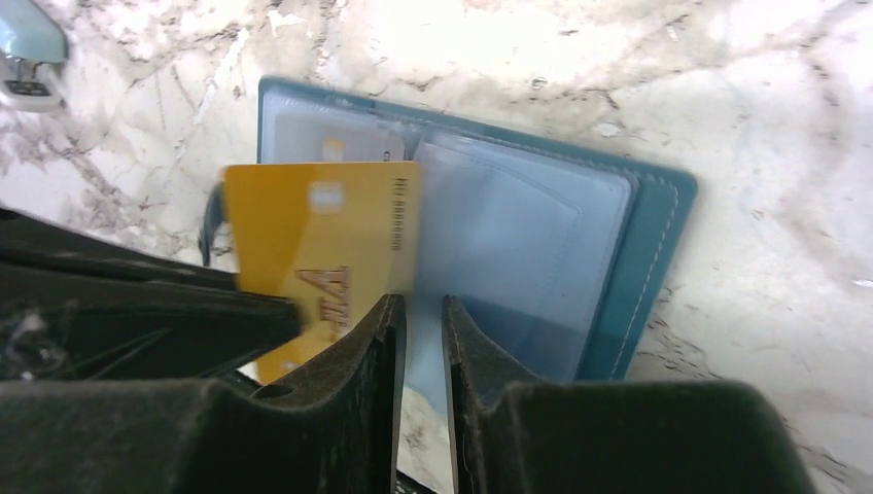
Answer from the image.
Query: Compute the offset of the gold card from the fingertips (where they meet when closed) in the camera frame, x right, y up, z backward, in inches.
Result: (-1.2, 1.1, 0.5)
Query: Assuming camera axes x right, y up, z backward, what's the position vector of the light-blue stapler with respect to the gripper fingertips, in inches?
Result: (-9.0, 5.6, -4.1)
